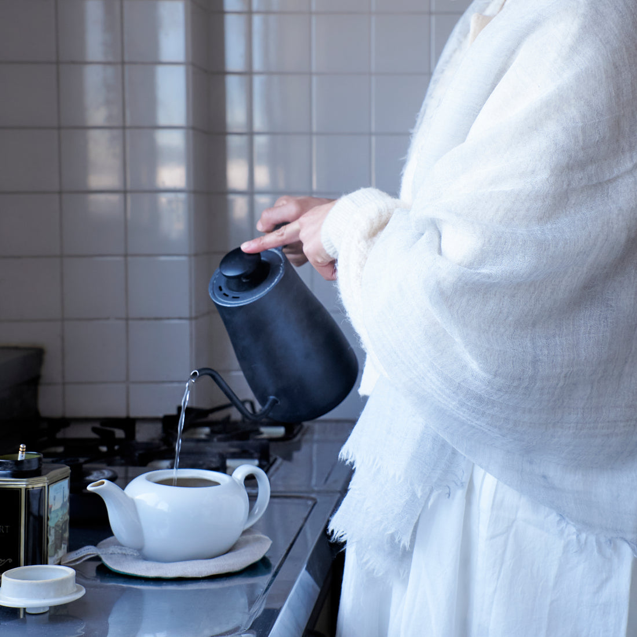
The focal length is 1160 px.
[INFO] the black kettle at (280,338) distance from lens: 133.9 centimetres
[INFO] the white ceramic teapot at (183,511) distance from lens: 117.8 centimetres
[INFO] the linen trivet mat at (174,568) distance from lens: 118.3 centimetres
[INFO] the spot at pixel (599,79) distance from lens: 95.2 centimetres
